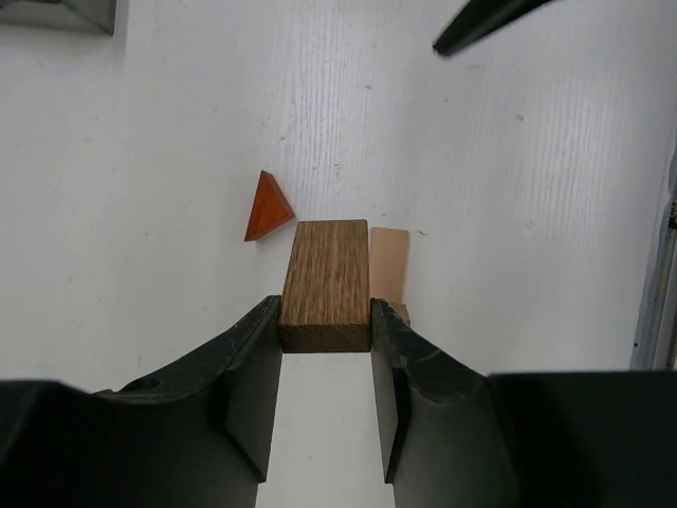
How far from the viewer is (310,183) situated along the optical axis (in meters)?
0.350

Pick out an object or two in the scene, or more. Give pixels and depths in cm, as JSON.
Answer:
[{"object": "brown wood block", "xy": [326, 284], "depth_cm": 14.3}]

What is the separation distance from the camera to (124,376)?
38.0 centimetres

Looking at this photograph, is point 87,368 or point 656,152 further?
point 87,368

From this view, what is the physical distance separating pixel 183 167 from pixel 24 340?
0.741ft

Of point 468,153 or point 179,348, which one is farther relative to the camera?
point 179,348

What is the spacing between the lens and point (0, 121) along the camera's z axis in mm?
369

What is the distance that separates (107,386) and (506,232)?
1.257ft

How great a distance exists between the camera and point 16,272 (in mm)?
381

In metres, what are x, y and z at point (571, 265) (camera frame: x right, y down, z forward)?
(0.188, 0.004, 0.336)

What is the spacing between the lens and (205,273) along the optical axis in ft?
1.198

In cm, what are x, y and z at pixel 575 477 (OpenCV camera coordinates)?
(1.7, 1.5, 2.9)

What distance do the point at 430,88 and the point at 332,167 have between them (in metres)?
0.101

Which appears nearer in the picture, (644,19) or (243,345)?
(243,345)

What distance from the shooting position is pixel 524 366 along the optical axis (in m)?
0.346

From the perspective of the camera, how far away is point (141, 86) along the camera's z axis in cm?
35.6

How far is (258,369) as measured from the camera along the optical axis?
104mm

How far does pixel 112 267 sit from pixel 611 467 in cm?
41.1
